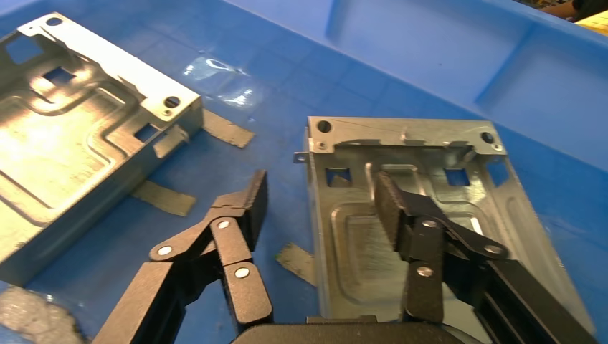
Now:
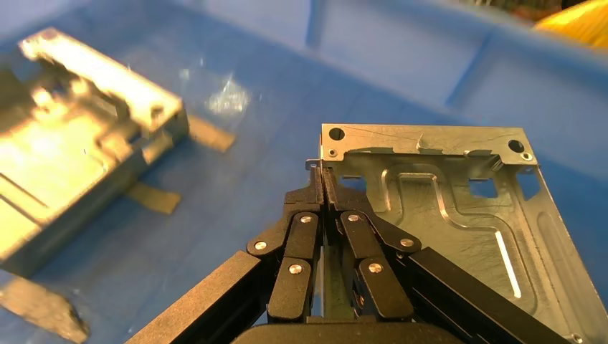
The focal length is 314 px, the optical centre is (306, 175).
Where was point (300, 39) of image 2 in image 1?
[320, 31]
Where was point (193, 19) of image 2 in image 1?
[204, 7]
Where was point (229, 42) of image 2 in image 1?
[242, 32]
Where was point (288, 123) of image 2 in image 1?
hidden
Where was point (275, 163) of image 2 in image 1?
hidden
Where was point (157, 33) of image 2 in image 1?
[164, 20]
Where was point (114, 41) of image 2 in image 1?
[118, 27]
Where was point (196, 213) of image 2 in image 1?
hidden
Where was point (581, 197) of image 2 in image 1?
out of view
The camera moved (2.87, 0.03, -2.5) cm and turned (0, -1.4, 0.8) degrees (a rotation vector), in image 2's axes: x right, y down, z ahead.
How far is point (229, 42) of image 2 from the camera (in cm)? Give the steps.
Match in image 1: (242, 32)
Lens distortion: small
Without the rotation = (242, 32) rotated by (0, 1.4, -0.8) degrees = (248, 34)
Shift in x = 248 - 229 = 19 px
Pixels from centre = 248 - 306 = -58 px
Depth = (focal length * move right - pixels from centre * move ahead) / shift = (314 * 2.87 - (-58) * (-2.5)) / 19 = (901.18 - 145) / 19 = 756.18 / 19 = 39.8 cm
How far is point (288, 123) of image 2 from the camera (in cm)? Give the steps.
Match in image 1: hidden, so can't triangulate
Depth by eye: about 33.5 cm
